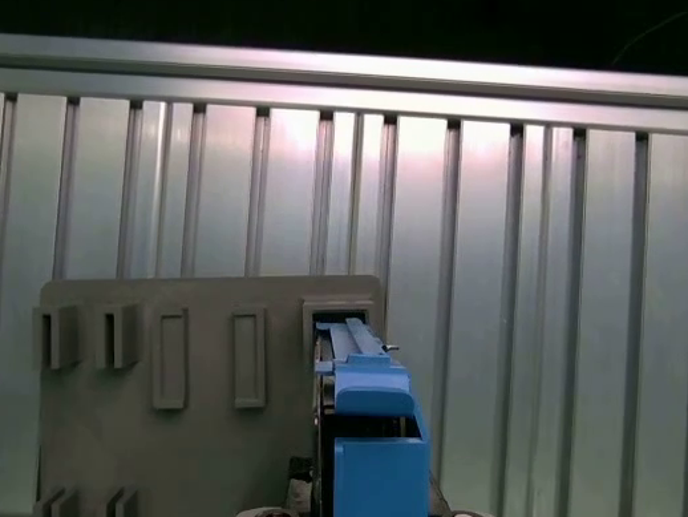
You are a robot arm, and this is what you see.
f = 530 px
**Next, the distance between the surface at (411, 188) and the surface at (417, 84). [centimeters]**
approx. 6.5 cm

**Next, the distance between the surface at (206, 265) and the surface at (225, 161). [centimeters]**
approx. 6.5 cm

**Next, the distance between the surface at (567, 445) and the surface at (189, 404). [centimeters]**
approx. 23.3 cm

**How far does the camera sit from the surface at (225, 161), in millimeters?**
approx. 321 mm

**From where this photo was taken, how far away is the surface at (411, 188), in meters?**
approx. 0.326 m

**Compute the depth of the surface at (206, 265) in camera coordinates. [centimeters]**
approx. 31.9 cm

